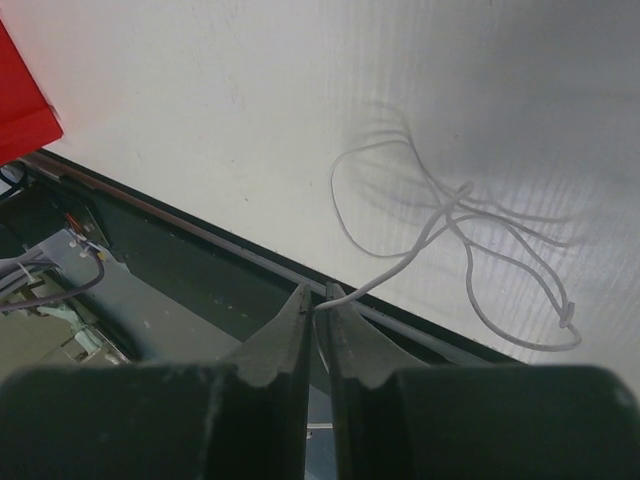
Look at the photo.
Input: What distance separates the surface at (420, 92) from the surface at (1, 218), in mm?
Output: 489
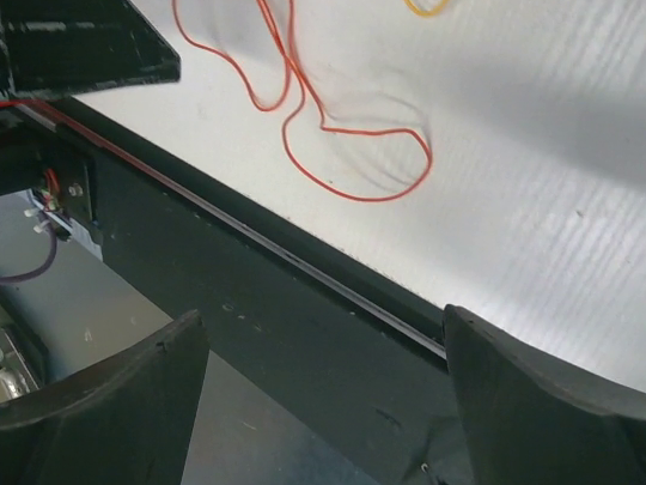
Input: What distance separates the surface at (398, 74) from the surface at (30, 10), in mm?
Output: 154
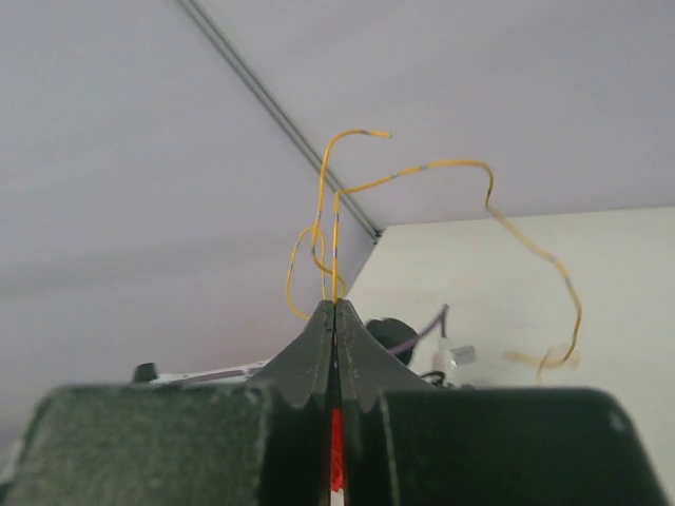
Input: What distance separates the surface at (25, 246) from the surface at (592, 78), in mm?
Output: 964
